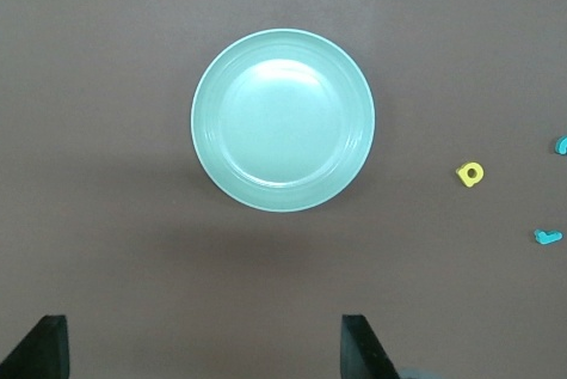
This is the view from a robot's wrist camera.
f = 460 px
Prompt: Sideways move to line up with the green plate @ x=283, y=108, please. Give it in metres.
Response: Best guess: 0.063 m to the right.

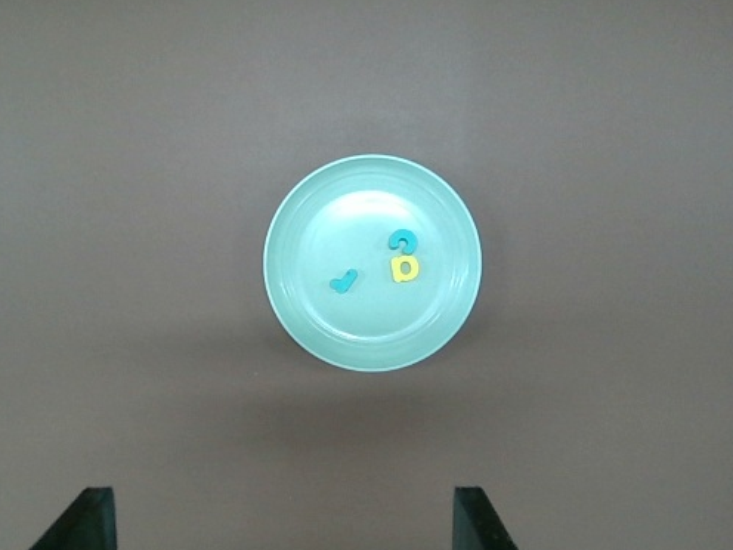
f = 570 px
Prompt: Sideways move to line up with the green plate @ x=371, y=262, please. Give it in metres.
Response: Best guess: 0.056 m to the right.

